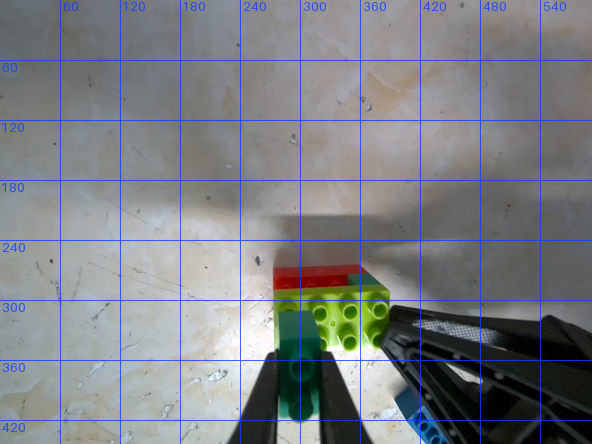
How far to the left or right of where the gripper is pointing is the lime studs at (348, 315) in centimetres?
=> My estimate is 2.4 centimetres right.
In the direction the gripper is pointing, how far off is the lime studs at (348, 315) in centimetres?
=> 3.5 centimetres along the approach axis.
